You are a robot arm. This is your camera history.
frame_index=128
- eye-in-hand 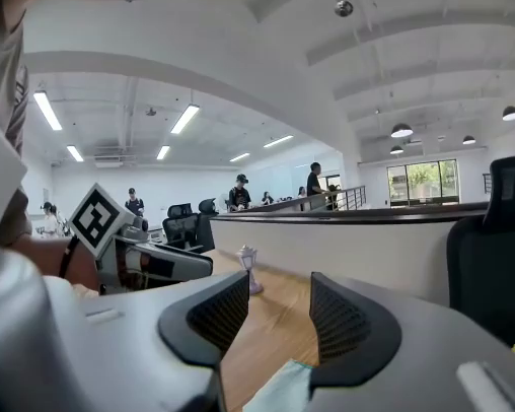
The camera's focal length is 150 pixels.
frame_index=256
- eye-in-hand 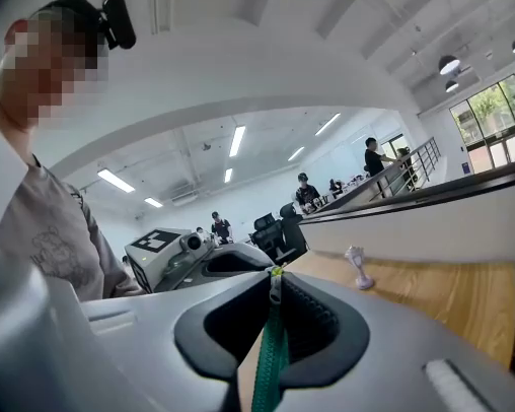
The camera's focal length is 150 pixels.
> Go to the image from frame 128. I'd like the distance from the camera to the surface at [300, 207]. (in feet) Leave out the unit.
7.0
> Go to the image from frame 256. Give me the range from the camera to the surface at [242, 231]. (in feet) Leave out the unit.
20.4
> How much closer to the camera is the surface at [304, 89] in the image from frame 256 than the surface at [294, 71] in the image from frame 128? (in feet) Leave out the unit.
2.1
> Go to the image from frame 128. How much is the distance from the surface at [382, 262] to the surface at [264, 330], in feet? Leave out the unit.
1.4
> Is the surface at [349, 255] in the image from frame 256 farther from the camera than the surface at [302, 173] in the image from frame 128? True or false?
False.
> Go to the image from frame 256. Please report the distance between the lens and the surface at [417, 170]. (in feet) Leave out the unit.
7.3
